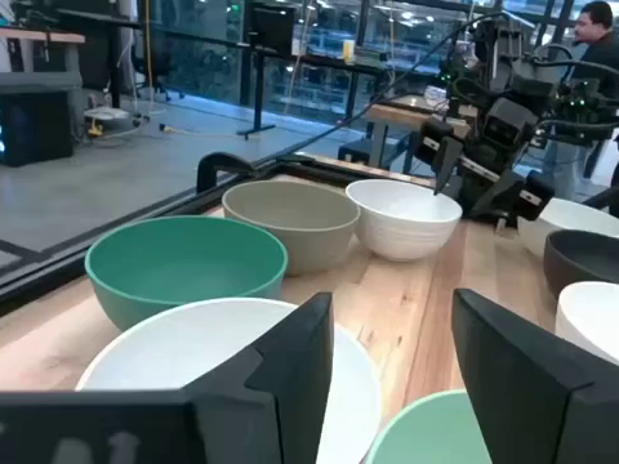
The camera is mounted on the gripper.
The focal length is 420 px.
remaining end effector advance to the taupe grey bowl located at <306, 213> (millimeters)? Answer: About 403mm.
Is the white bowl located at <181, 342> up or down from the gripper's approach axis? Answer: Down.
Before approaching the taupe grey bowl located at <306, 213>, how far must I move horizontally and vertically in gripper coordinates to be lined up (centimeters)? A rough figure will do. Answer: Left: 7cm; down: 10cm.
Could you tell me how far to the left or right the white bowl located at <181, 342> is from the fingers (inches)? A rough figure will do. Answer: Left: 5in.
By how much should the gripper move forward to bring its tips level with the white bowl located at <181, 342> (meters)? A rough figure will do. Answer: About 0.12m.
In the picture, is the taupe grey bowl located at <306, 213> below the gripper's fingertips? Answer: No.
